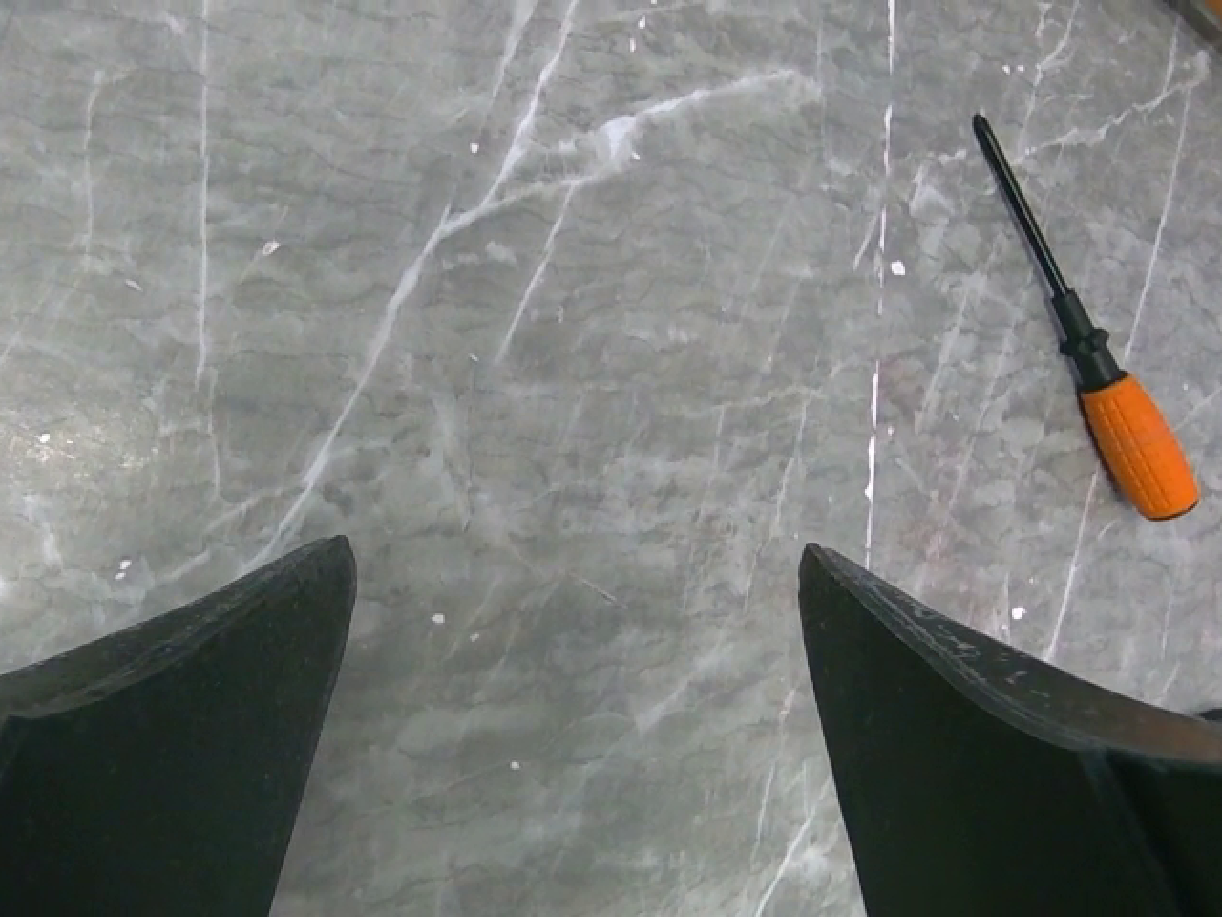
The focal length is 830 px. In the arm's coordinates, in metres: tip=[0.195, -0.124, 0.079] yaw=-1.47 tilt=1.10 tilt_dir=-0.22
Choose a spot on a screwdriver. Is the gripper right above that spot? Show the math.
Screwdriver: pixel (1140, 449)
Where the gripper would land: (436, 560)
Offset right in the picture ~ 0.290 m
Offset up in the picture ~ 0.048 m
Picture right, in the arm's axes = (cos(yaw), sin(yaw)) = (cos(-1.47), sin(-1.47)) = (0.101, -0.995)
Picture up, in the arm's axes = (-sin(yaw), cos(yaw)) = (0.995, 0.101)
Move = offset right * picture right + offset up * picture up = 0.290 * (0.101, -0.995) + 0.048 * (0.995, 0.101) = (0.077, -0.284) m
Target = tip + move = (0.195, -0.124) + (0.077, -0.284) = (0.272, -0.408) m
Distance to move = sqrt(0.077**2 + (-0.284)**2) = 0.294 m
Lined up (within 0.02 m)? 0.294 >= 0.02, so no
